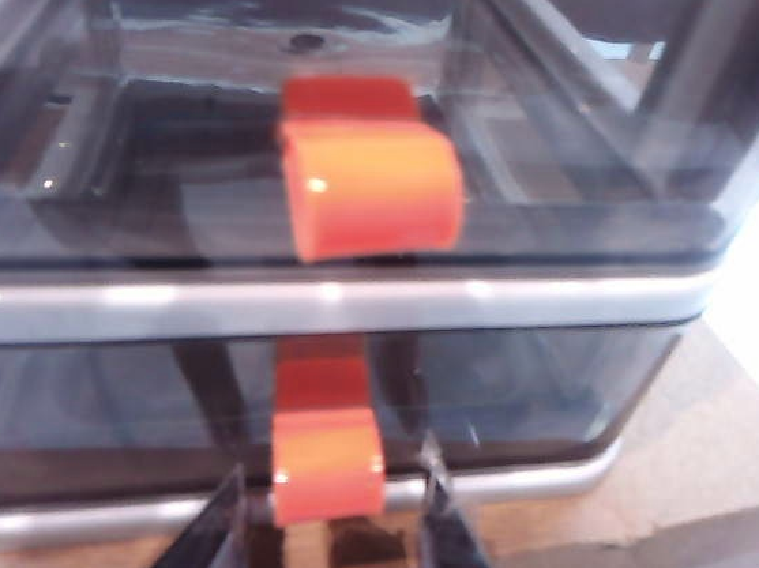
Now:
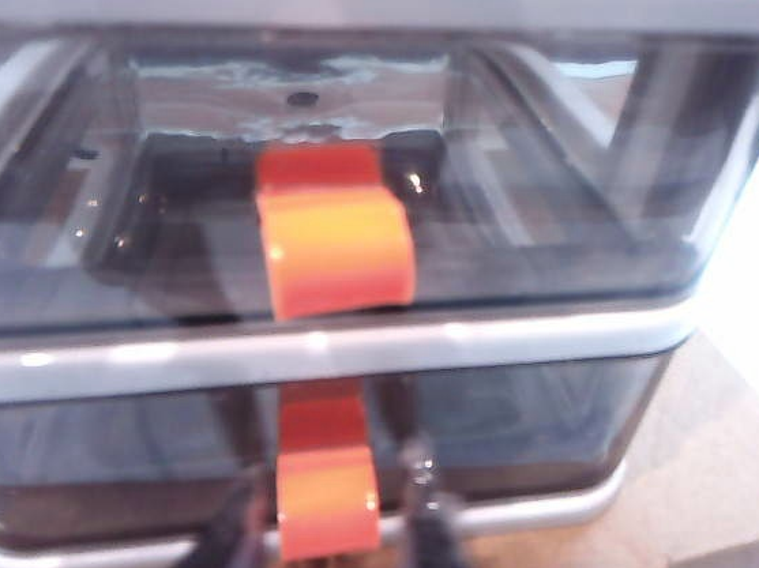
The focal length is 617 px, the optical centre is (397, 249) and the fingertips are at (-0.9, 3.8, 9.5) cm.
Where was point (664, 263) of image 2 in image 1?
[692, 229]
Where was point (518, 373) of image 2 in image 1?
[515, 340]
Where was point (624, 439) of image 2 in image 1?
[628, 409]
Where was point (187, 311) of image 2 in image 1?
[187, 252]
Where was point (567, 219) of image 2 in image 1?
[586, 182]
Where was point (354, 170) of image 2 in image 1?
[389, 103]
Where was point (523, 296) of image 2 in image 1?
[541, 253]
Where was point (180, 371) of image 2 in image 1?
[178, 317]
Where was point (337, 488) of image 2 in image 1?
[339, 450]
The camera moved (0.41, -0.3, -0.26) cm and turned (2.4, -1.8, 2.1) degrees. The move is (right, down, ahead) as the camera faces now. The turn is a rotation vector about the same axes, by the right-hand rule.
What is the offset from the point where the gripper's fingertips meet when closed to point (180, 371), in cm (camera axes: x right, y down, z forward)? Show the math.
In image 1: (178, 317)
Lens distortion: small
Without the rotation = (178, 317) rotated by (-2.4, 1.8, -2.1) degrees = (201, 350)
Shift in x = 201 - 180 = 21 px
Pixels from centre = 201 - 397 = -196 px
Depth = (focal length * move right - pixels from centre * move ahead) / shift = (617 * 0.41 - (-196) * (-0.26)) / 21 = (252.97 - 50.96) / 21 = 202.01 / 21 = 9.6 cm
Right of the camera = (x - centre x) * depth / focal length = (180 - 397) * 9.6 / 617 = -3.4 cm
Down from the camera = (y - centre y) * depth / focal length = (371 - 249) * 9.6 / 617 = 1.9 cm
From the fingertips = (right, down, depth) - fingertips = (-3.4, 1.9, 9.6) - (-0.9, 3.8, 9.5) = (-2.5, -1.9, 0.1) cm
Would closing now pinch that exact spot? maybe
